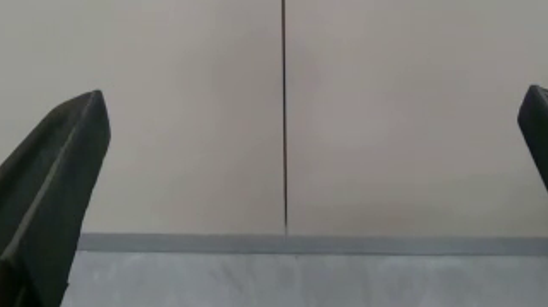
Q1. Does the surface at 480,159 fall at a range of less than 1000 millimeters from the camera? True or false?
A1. true

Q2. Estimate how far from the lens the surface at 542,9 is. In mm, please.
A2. I'd say 477 millimeters.

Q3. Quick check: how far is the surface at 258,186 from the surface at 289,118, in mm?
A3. My estimate is 110 millimeters.

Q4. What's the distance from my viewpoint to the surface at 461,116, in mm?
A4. That's 565 millimeters.

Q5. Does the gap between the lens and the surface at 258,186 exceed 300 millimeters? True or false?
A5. true

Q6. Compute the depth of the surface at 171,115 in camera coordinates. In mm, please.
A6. Approximately 575 millimeters.

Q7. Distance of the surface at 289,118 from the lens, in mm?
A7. Somewhere near 576 millimeters.

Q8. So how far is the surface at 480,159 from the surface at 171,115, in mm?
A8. Just about 335 millimeters.

